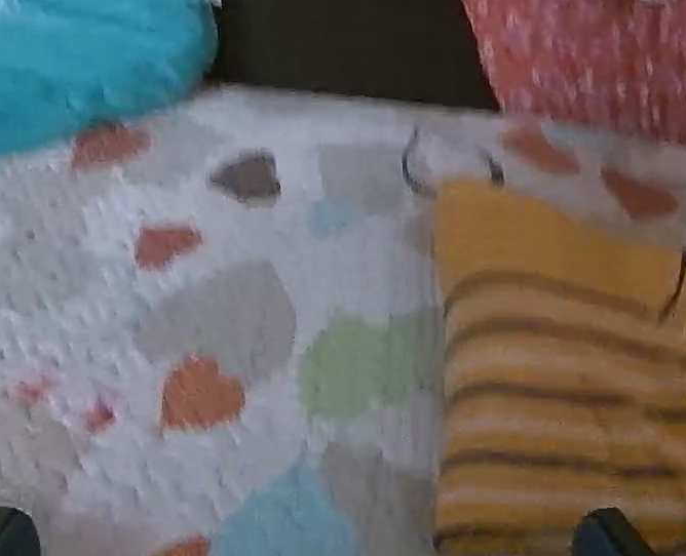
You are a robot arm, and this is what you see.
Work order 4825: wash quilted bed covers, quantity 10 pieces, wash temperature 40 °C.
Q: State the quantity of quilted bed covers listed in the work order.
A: The work order lists 10 pieces.
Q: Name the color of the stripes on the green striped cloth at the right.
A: The striped cloth is yellow-orange, with dark stripes.
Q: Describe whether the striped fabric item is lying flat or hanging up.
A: Lying flat
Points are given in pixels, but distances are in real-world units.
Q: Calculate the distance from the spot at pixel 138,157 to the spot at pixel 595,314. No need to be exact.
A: 464 mm
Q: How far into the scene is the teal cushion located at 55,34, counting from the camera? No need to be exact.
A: 576 mm
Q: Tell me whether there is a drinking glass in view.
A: No, there is no drinking glass in view.
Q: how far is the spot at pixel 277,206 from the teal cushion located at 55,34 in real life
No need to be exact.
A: 305 mm
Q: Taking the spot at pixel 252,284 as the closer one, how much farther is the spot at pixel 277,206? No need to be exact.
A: 82 mm
